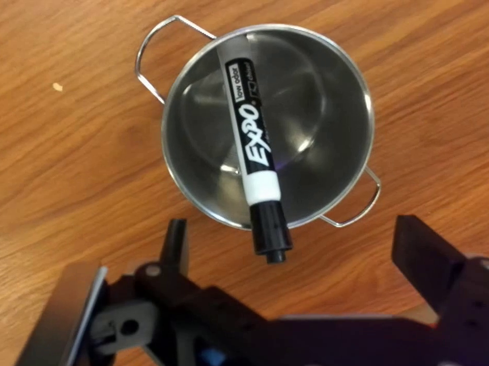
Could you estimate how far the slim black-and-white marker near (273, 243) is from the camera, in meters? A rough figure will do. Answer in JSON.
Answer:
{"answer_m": 0.15}
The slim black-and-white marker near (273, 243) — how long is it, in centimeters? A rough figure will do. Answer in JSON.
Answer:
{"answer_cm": 10}
